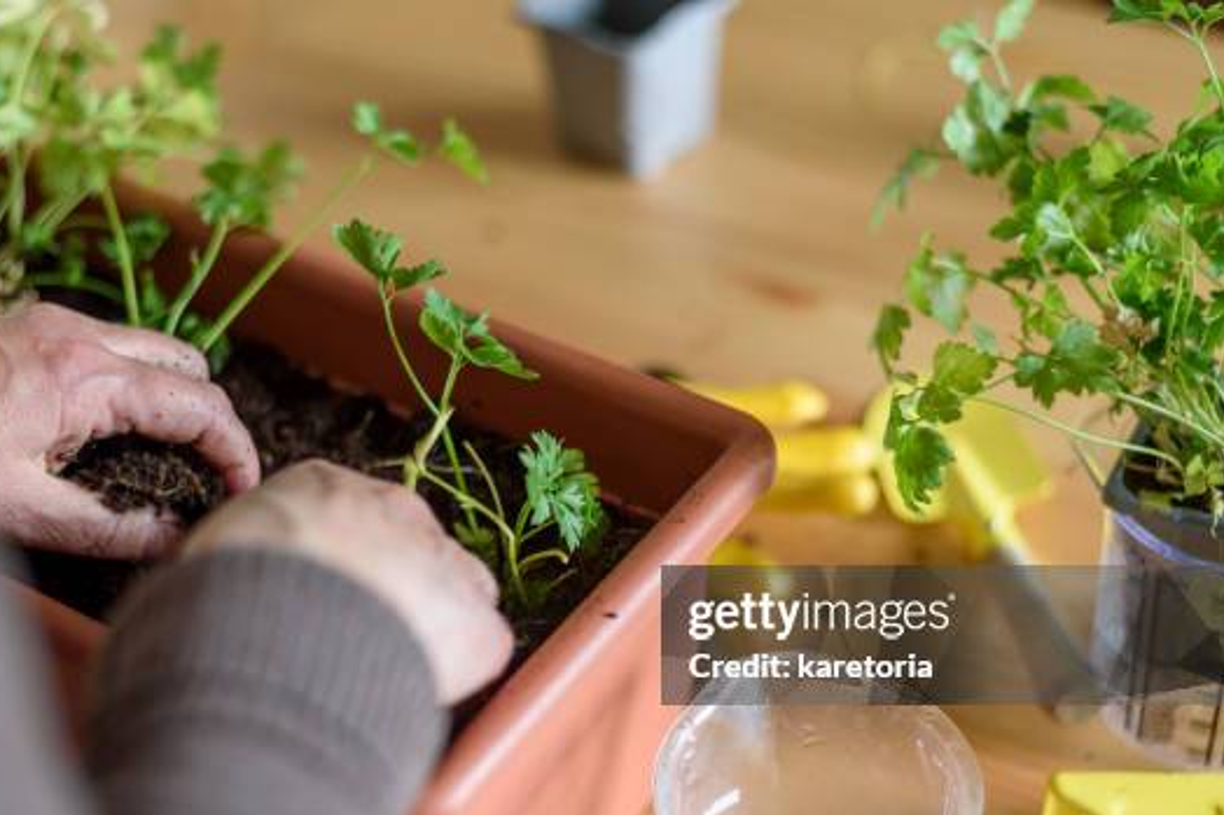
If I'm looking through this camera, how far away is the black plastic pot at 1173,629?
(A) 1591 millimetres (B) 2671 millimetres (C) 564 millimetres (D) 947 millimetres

D

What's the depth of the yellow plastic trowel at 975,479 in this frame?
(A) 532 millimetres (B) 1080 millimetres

B

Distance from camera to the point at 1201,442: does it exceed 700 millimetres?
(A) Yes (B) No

A

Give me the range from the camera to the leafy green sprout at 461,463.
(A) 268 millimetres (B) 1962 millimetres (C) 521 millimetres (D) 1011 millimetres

D

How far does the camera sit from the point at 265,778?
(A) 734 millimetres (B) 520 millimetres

A

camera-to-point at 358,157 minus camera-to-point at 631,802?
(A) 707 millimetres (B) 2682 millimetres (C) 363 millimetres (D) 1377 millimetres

C

